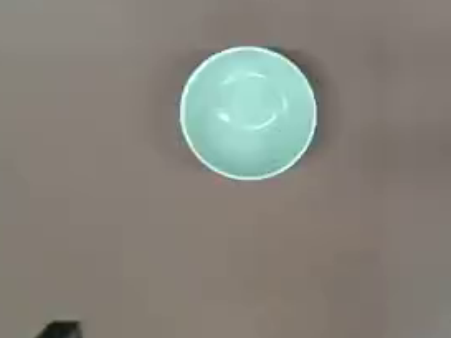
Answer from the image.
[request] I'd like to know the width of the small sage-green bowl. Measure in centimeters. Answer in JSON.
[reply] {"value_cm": 12.5}
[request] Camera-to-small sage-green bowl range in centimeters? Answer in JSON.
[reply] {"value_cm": 59.9}
